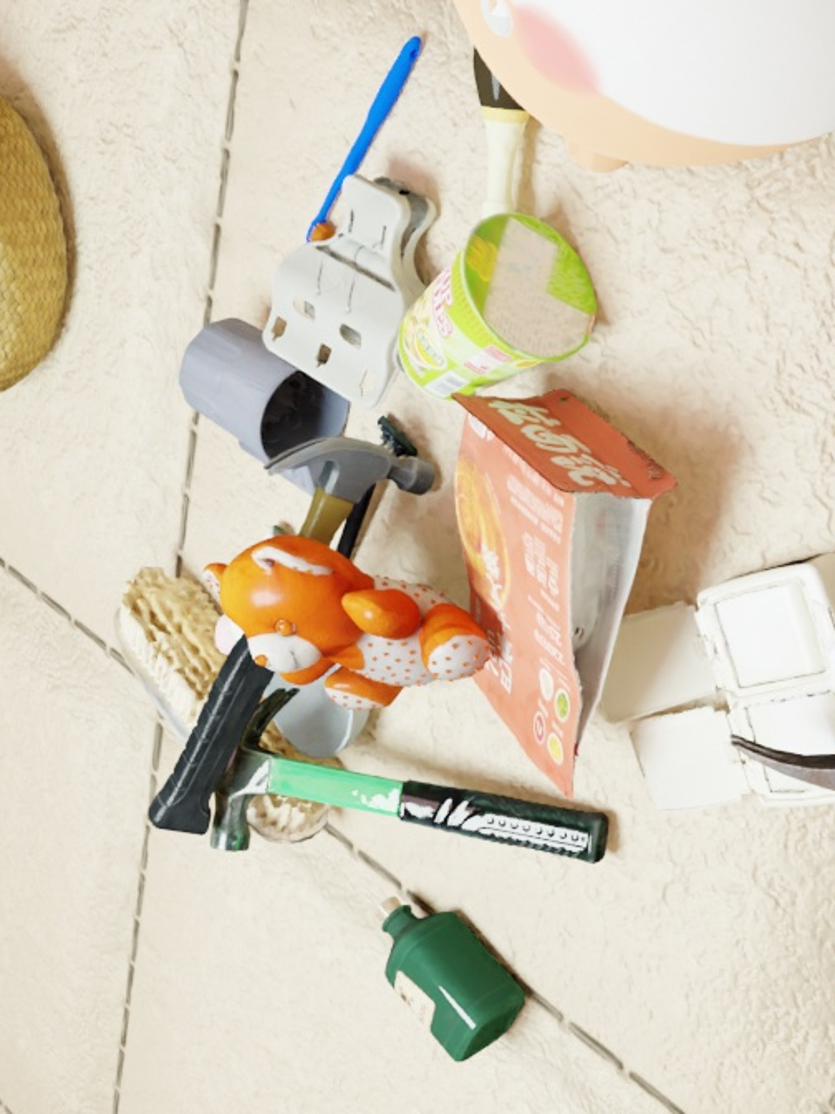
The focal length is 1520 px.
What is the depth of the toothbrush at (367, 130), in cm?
105.3
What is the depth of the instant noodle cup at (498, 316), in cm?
96.6
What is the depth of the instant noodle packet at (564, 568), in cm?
96.1
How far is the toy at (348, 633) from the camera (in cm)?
101.5
